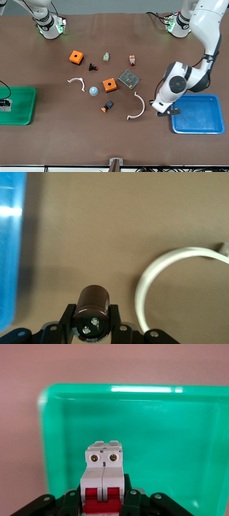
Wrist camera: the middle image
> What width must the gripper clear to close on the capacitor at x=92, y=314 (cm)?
2.6
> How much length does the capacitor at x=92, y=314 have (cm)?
4.8
